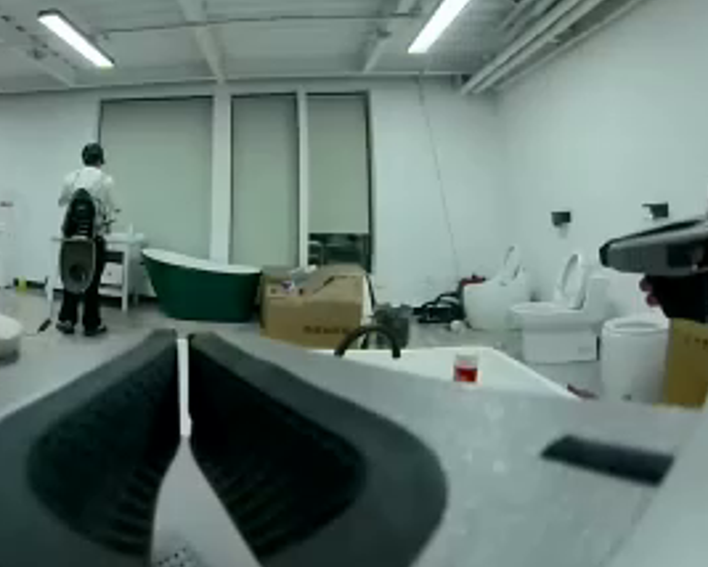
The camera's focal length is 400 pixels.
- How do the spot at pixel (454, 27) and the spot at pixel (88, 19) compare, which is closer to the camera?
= spot at pixel (88, 19)
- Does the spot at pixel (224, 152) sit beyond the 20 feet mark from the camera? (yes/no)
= no
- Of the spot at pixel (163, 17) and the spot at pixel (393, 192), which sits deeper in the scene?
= spot at pixel (393, 192)
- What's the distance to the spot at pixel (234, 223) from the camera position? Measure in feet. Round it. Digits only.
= 15
